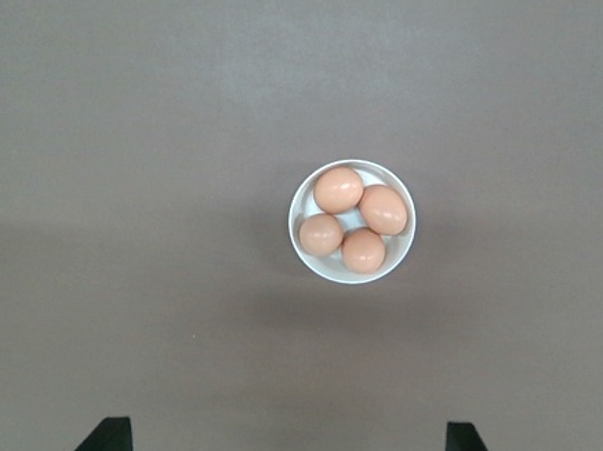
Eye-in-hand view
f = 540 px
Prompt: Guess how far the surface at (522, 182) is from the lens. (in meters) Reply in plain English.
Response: 0.531 m, roughly.

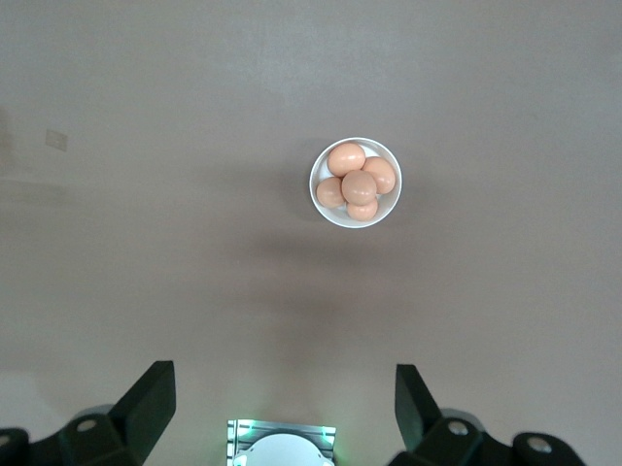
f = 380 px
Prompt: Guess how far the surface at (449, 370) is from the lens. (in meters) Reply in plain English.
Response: 0.639 m, roughly.

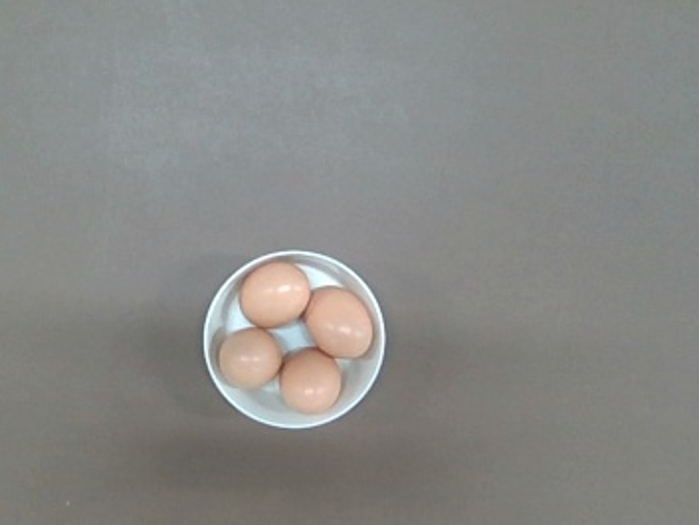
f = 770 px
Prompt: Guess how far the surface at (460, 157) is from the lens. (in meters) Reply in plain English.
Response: 0.549 m, roughly.

